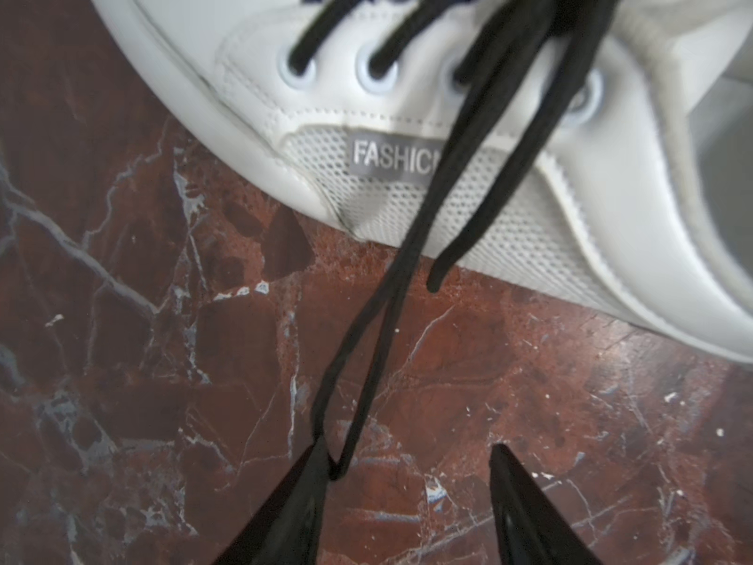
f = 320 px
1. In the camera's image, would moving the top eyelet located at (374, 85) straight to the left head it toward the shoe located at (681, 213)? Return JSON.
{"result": "no"}
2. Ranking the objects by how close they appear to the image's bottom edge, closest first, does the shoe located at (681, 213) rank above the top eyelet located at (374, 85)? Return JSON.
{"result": "yes"}
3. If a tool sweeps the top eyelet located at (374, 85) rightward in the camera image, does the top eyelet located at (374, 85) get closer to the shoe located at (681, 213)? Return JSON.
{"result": "yes"}
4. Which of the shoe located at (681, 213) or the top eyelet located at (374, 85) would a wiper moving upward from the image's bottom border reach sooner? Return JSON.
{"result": "the shoe"}
